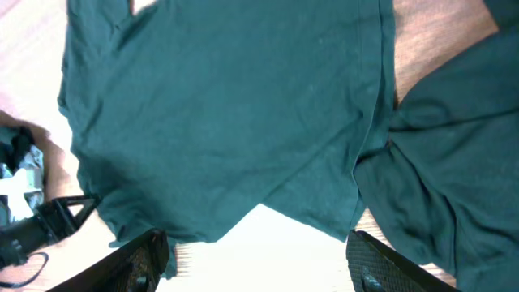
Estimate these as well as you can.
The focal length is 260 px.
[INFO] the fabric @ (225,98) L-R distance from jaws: left: 4.6 cm
